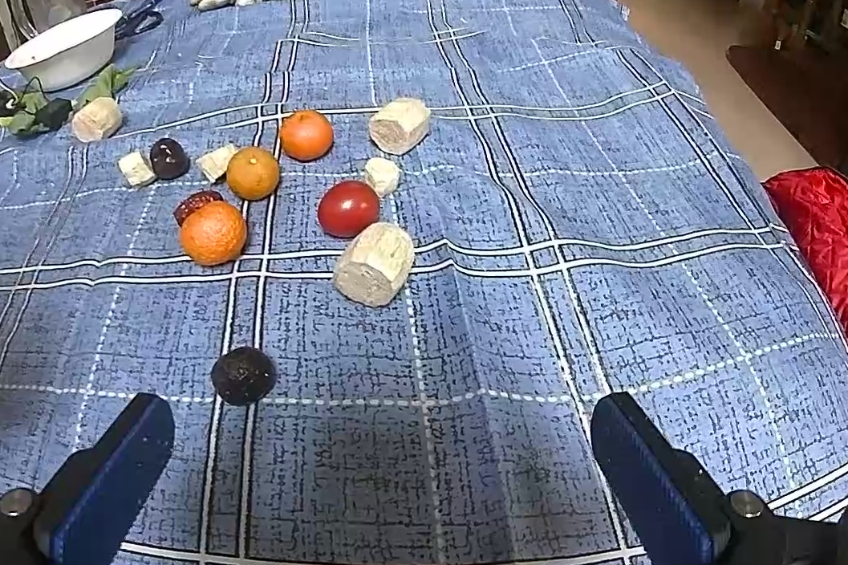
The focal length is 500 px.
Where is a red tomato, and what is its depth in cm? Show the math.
Position in the image: (347, 209)
Endpoints: (320, 227), (374, 190)
Apparent size = √((374 − 320)² + (227 − 190)²) = 65 px
Real size ≈ 3.4 cm
Distance = focal length × real size ÷ apparent size = 500 × 3.4 ÷ 65 = 26.2 cm
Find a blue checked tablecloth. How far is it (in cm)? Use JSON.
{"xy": [547, 226], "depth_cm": 25.6}
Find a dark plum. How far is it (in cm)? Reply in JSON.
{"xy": [169, 156], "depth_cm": 30.2}
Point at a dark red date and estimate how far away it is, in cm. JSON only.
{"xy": [193, 205], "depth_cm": 26.6}
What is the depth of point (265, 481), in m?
0.17
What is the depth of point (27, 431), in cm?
18.2
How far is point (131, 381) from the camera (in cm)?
20.4
